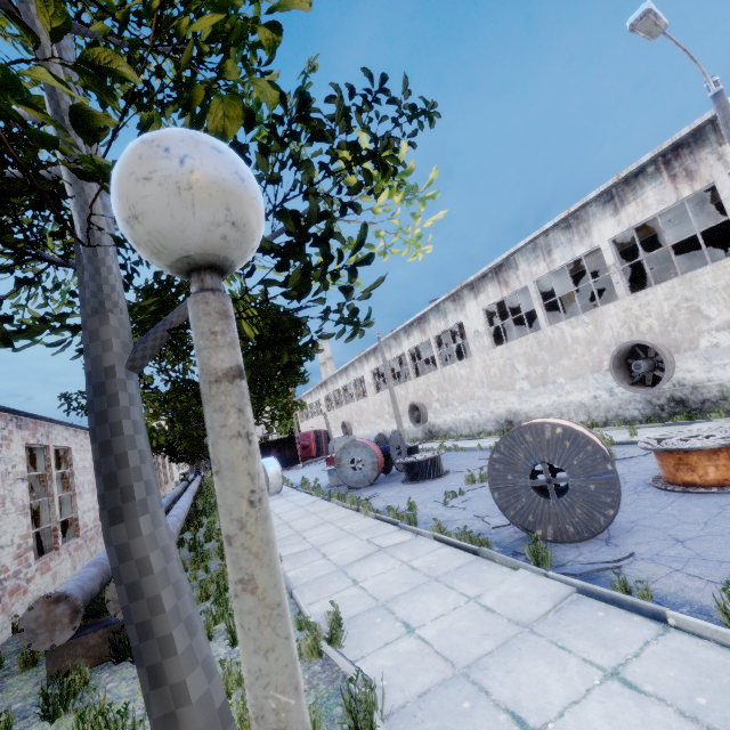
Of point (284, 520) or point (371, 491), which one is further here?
point (371, 491)

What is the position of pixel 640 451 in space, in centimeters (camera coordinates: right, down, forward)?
(838, 262, 1110)

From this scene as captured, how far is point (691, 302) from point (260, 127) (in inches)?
634

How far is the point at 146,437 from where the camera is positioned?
2342mm

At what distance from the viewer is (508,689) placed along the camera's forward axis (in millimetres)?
3488

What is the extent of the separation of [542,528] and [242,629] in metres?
7.06

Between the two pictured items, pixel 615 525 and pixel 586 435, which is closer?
pixel 586 435

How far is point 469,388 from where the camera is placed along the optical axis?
2522 cm

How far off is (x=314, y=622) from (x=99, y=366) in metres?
4.37

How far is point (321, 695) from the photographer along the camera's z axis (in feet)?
11.9

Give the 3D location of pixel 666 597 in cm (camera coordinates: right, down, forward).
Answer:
(354, 272, 428)

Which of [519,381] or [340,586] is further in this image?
[519,381]

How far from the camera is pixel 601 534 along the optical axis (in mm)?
6277

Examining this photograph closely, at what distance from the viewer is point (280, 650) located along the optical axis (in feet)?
2.21

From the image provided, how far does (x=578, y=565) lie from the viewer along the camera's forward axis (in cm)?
543

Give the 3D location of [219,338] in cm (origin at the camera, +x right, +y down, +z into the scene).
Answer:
(-30, -6, 76)

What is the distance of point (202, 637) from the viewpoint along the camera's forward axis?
216 cm

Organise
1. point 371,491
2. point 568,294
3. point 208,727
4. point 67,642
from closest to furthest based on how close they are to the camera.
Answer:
point 208,727, point 67,642, point 371,491, point 568,294

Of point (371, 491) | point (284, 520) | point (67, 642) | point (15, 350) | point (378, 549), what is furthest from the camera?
point (371, 491)

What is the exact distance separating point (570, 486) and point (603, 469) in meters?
0.59

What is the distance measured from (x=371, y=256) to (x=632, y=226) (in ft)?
55.1

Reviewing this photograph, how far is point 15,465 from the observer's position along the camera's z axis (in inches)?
364

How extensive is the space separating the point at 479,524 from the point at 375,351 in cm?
2962
